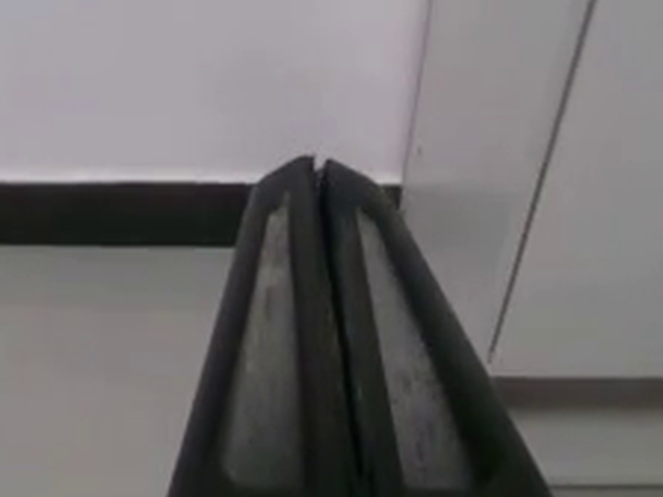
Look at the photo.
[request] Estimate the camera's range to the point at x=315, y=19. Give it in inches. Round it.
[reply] 25 inches
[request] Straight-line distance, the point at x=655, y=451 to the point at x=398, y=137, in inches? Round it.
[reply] 11 inches
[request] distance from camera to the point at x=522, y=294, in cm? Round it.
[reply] 51 centimetres
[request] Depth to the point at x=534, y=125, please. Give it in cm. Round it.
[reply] 43 centimetres
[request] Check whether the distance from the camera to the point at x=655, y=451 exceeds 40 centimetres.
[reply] yes
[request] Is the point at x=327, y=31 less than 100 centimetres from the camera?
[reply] yes
